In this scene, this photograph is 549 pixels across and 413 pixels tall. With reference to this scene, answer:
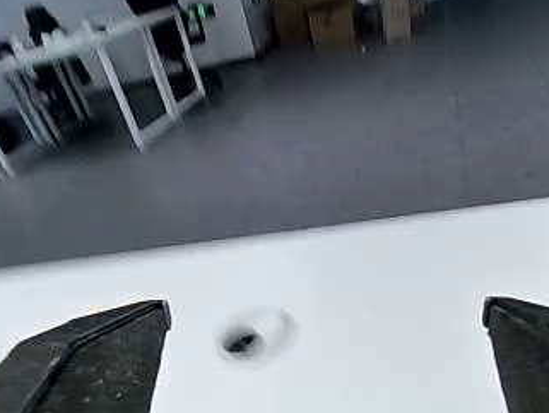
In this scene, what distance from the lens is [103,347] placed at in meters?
0.077

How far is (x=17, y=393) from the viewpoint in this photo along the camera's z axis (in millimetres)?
63

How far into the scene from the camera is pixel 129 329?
0.087 metres

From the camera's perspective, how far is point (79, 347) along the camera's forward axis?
7.2cm

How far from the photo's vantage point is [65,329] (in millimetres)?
79

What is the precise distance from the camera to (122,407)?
3.15 inches

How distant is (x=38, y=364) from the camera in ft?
0.223

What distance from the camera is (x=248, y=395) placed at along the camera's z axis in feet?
1.026

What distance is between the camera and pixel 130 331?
87 mm
